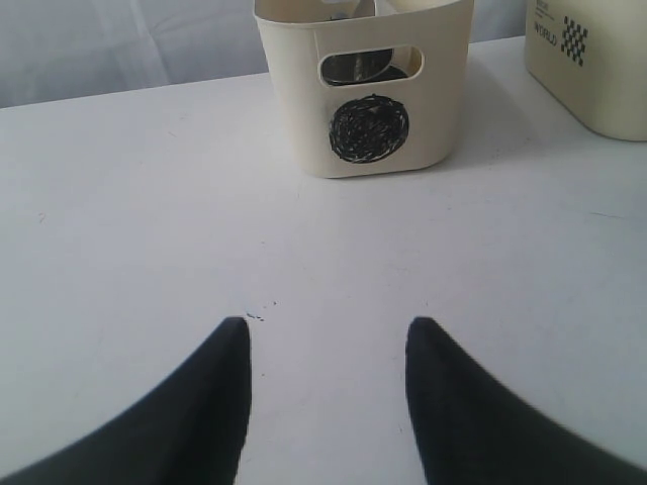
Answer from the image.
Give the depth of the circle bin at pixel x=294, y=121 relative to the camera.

15.5 in

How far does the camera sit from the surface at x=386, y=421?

9.9 in

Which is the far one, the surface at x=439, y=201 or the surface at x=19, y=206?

the surface at x=19, y=206

